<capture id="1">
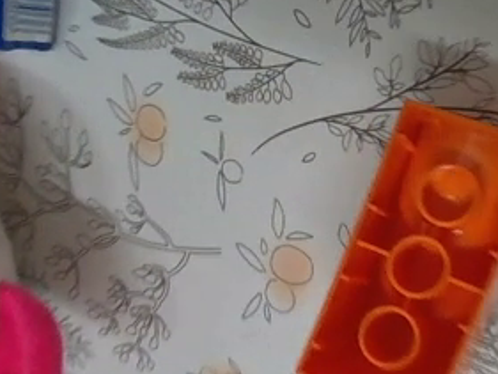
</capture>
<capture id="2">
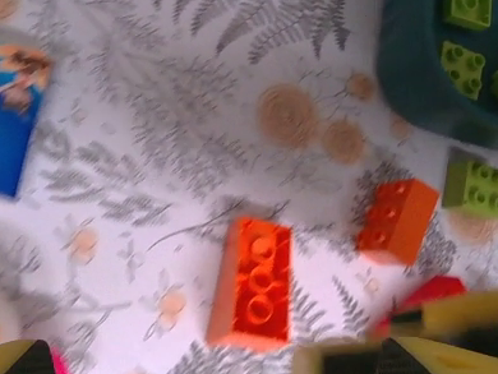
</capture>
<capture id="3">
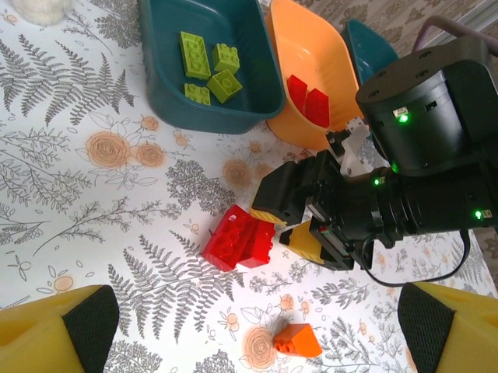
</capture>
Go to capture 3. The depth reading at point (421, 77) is 0.164 m.
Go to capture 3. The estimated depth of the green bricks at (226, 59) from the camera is 0.405 m.
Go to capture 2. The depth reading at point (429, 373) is 0.077 m.
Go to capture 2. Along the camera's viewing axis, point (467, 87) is 0.328 m out.
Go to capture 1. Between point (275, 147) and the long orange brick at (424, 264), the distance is 0.057 m.
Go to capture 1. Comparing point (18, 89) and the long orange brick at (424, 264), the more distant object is point (18, 89).
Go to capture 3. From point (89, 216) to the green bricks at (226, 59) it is 0.265 m.
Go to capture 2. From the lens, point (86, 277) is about 0.254 m away.
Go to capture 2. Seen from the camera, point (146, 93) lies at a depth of 0.276 m.
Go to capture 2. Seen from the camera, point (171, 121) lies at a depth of 0.280 m.
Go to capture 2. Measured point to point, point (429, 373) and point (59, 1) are 0.264 m apart.
